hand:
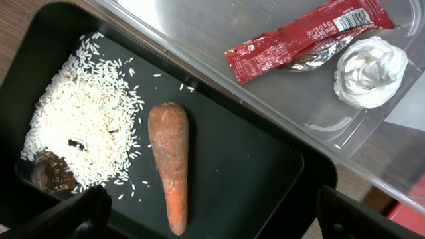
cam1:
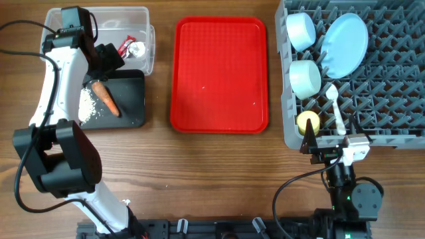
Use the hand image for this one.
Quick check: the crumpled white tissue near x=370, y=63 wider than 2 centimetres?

yes

